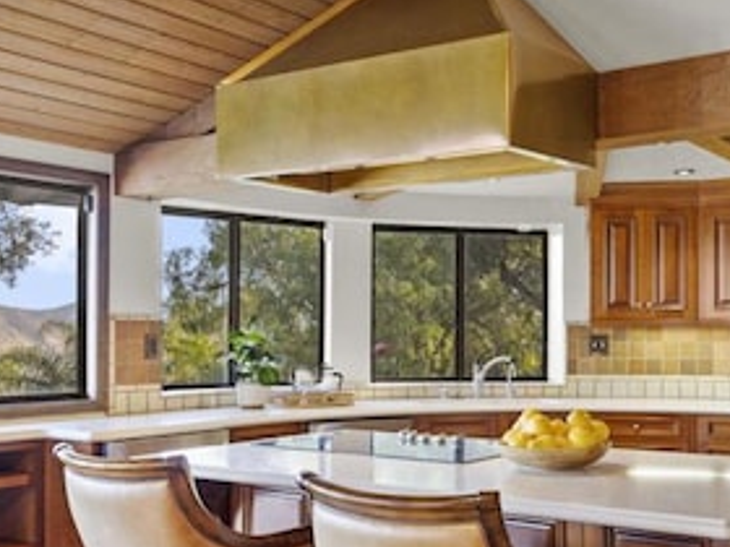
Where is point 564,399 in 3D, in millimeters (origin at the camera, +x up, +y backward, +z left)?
(-784, -5726, -1239)

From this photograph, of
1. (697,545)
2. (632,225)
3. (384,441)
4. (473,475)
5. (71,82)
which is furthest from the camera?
(632,225)

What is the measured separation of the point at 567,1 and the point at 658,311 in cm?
277

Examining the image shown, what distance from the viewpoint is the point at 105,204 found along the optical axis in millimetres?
4725

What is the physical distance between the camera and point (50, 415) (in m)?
4.51

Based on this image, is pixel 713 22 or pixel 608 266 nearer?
pixel 713 22

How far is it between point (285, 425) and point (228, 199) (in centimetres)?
128

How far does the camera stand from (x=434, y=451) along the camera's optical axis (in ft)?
10.1

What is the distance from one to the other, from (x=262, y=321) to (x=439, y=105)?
3.00 metres

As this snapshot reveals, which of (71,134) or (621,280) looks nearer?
(71,134)

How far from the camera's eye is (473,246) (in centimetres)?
599

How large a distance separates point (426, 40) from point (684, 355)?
358 centimetres

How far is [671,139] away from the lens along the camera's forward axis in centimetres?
324

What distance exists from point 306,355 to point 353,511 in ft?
12.3

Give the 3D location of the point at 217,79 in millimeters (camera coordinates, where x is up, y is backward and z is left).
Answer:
(829, -4272, 613)

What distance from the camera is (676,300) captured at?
5510mm

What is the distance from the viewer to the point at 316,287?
5.69 meters

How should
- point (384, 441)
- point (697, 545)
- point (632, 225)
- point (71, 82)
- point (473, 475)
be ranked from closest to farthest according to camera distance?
1. point (697, 545)
2. point (473, 475)
3. point (384, 441)
4. point (71, 82)
5. point (632, 225)

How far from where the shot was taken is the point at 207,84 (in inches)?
169

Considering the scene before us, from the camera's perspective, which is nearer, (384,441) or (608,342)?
(384,441)

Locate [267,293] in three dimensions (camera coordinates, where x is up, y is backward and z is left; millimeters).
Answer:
(-118, -5509, 535)

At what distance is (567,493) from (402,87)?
1.23m

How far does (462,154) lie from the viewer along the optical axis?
267 cm
